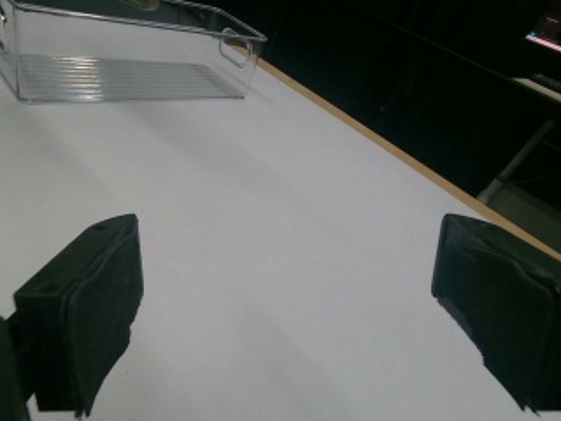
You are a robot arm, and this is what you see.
I want to know how far the surface at (x=491, y=316) is from the camera. (in centimetres) around 8.2 centimeters
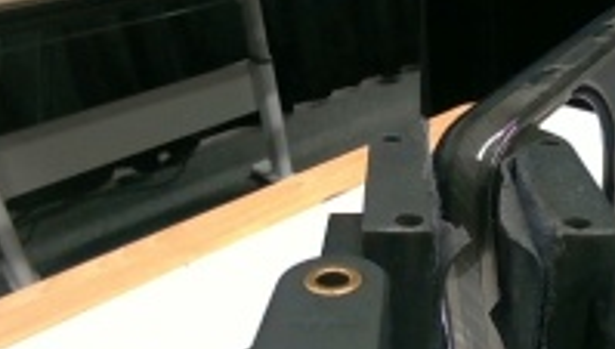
I want to know how far the surface at (x=443, y=13) is from the camera. (in centimetres) around 152.0 centimeters
